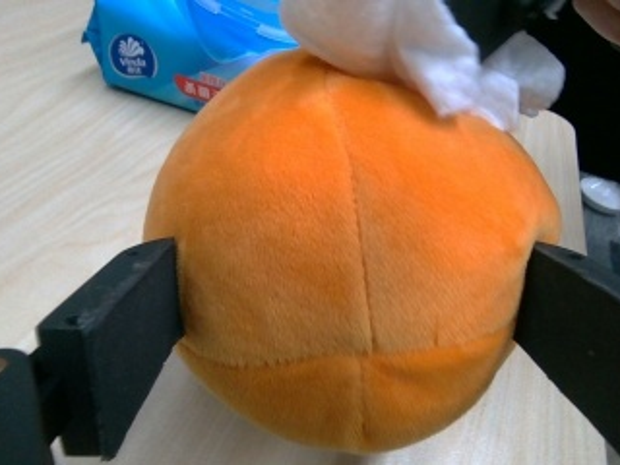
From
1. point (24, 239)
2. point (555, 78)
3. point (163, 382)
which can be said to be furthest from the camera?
point (24, 239)

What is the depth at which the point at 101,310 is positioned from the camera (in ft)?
0.204

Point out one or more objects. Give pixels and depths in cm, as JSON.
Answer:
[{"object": "white wipe", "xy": [402, 45], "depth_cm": 8.9}]

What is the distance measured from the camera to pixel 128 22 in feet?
0.847

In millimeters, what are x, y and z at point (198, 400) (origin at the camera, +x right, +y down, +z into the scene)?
(-42, 64, 159)

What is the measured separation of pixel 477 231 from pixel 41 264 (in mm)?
191

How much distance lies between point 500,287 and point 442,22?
54 millimetres

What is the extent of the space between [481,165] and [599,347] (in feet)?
0.125

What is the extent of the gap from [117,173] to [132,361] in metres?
0.195

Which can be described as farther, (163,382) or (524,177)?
(163,382)

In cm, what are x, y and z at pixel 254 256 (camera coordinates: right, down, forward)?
(-1.0, 0.4, 7.6)

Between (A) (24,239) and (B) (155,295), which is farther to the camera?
(A) (24,239)

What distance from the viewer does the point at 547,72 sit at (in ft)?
0.372

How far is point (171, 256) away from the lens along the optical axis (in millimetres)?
84

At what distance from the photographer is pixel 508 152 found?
3.43 inches

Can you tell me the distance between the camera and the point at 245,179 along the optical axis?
3.03 inches

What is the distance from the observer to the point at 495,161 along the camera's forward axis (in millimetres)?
83

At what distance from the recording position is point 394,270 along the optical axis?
74 millimetres
